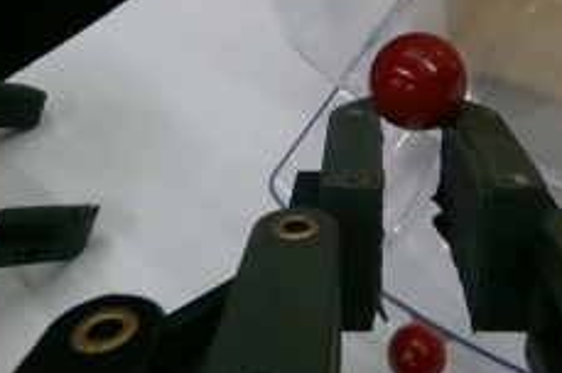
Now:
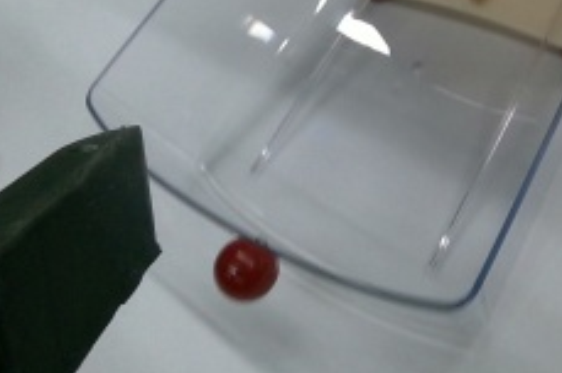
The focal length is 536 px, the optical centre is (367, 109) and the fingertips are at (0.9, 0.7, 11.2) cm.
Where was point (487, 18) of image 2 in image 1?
out of view
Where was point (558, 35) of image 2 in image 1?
out of view
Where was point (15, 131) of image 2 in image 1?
[148, 192]
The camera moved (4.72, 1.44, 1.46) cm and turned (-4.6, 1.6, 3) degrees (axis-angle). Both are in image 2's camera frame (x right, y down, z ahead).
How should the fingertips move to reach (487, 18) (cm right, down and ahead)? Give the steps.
Match in image 1: out of view, so can't triangulate
Depth by eye ≈ 21.8 cm
Right of the camera = (x − centre x) × depth ÷ focal length = (487 − 367) × 21.8 ÷ 536 = 4.9 cm
Down from the camera = (y − centre y) × depth ÷ focal length = (18 − 109) × 21.8 ÷ 536 = -3.7 cm
From the fingertips = (right, down, depth) − fingertips = (4.9, -3.7, 21.8) − (0.9, 0.7, 11.2) = (4.0, -4.4, 10.6) cm
Between the fingers? no
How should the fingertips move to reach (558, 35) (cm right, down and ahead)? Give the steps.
Match in image 1: out of view, so can't triangulate
Depth by eye ≈ 20.6 cm
Right of the camera = (x − centre x) × depth ÷ focal length = (558 − 367) × 20.6 ÷ 536 = 7.3 cm
Down from the camera = (y − centre y) × depth ÷ focal length = (35 − 109) × 20.6 ÷ 536 = -2.8 cm
From the fingertips = (right, down, depth) − fingertips = (7.3, -2.8, 20.6) − (0.9, 0.7, 11.2) = (6.4, -3.5, 9.4) cm
Between the fingers? no
